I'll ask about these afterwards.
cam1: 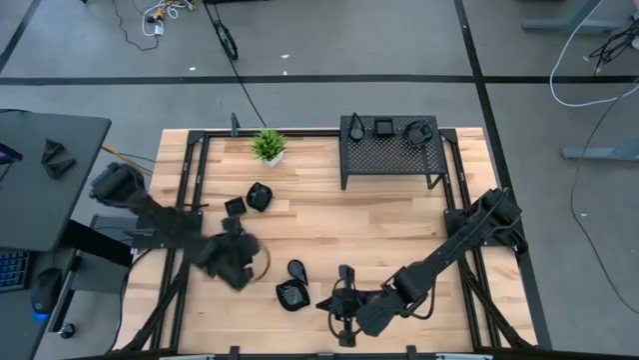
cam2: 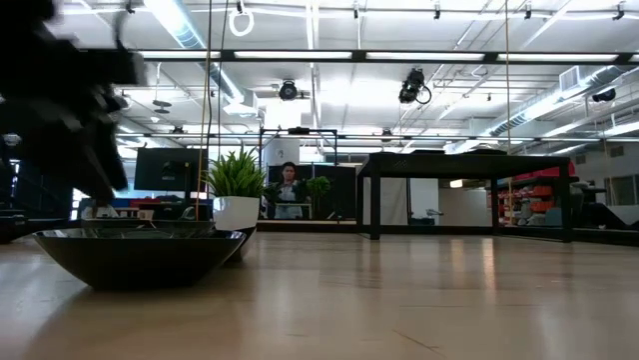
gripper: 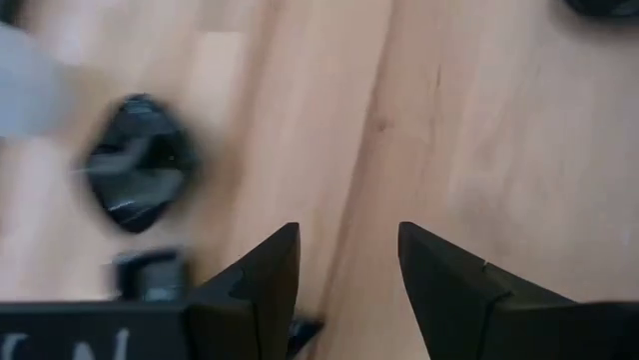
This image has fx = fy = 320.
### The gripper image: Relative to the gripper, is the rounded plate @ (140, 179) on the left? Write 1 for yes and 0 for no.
1

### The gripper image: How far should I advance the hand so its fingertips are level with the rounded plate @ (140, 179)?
90 mm

